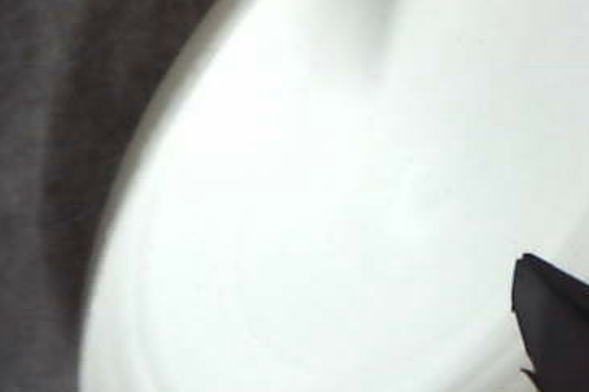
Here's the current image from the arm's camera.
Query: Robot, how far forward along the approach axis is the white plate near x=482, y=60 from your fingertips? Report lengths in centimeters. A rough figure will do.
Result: Approx. 6 cm
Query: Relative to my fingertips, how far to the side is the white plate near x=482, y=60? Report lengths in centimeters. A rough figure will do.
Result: 5 cm right
